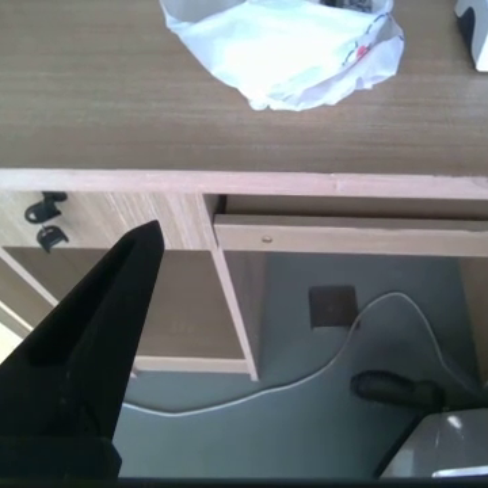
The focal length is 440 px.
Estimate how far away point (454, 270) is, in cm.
113.0
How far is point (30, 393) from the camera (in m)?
0.08
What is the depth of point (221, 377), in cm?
100.4
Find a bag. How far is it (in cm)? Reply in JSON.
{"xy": [297, 52], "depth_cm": 38.3}
